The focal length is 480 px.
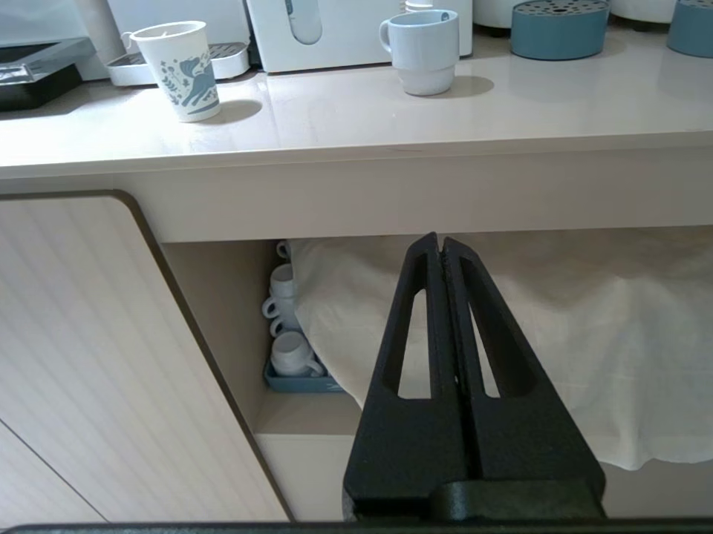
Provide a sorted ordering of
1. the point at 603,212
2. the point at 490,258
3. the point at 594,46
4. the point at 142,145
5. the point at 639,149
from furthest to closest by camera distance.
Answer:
the point at 490,258 → the point at 594,46 → the point at 142,145 → the point at 603,212 → the point at 639,149

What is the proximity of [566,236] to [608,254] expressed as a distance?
7.6 cm

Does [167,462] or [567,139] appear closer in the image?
[567,139]

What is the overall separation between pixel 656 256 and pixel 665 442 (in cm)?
27.8

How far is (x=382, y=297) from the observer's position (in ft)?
2.467

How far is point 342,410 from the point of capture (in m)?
0.800

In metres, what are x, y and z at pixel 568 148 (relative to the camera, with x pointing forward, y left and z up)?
(0.422, -0.191, 0.107)

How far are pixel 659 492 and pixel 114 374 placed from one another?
89.0 cm

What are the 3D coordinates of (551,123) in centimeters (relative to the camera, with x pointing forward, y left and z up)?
(44.1, -18.3, 13.5)

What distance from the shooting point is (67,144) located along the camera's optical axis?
21.49 inches

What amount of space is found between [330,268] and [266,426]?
278 millimetres

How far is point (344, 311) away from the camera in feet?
2.499

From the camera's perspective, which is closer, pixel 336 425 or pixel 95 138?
pixel 95 138

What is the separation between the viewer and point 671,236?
0.693m

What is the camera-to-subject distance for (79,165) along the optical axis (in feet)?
1.656

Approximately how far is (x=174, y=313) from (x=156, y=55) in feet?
0.952

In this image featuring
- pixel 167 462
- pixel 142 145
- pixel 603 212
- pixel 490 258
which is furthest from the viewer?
pixel 167 462

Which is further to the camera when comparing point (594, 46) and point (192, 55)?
point (594, 46)

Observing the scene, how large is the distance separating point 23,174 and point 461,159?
1.445ft

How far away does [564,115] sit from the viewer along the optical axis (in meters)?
0.452

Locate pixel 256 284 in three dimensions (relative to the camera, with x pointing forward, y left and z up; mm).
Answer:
(828, 164, -29)

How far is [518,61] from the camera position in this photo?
595mm

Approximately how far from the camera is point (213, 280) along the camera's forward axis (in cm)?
68.2
